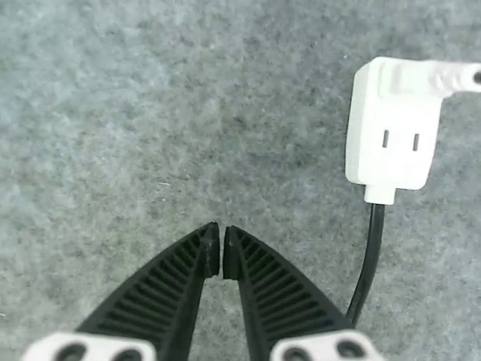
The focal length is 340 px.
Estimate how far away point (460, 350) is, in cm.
15.7
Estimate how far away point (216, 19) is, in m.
0.144
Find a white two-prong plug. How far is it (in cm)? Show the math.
Location: (398, 93)
Edges: (408, 189), (417, 61)
Apparent span = √((417 - 408)² + (189 - 61)²) = 128 px
Real span ≈ 4.9 cm
Depth = focal length × real span / apparent span = 340 × 4.9 / 128 = 13.0 cm
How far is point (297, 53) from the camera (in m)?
0.147
